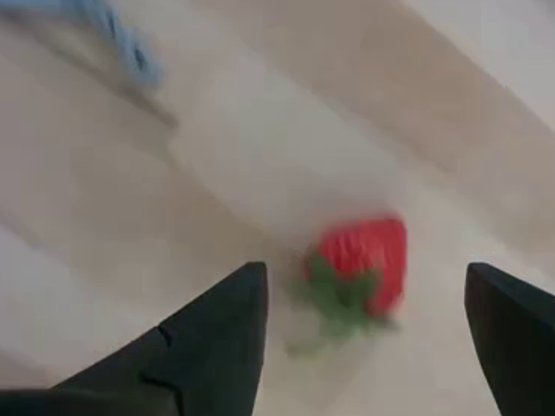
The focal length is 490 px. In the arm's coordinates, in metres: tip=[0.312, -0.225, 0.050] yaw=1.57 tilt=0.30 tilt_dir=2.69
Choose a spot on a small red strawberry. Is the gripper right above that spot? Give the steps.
Small red strawberry: at (360, 268)
Spot straight below the gripper: (341, 240)
Error right in the picture ≈ 0.007 m
Error up in the picture ≈ -0.009 m
Picture right, in the arm's axes = (cos(yaw), sin(yaw)) = (cos(1.57), sin(1.57)) = (0.001, 1.000)
Picture up, in the arm's axes = (-sin(yaw), cos(yaw)) = (-1.000, 0.001)
Move = error right · picture right + error up · picture up = 0.007 · (0.001, 1.000) + (-0.009) · (-1.000, 0.001) = (0.009, 0.007) m
Goal = tip + move = (0.312, -0.225) + (0.009, 0.007) = (0.321, -0.218) m
Length of the move = √(0.009² + 0.007²) = 0.011 m
Lined up (within 0.02 m)? 0.011 < 0.02, so yes
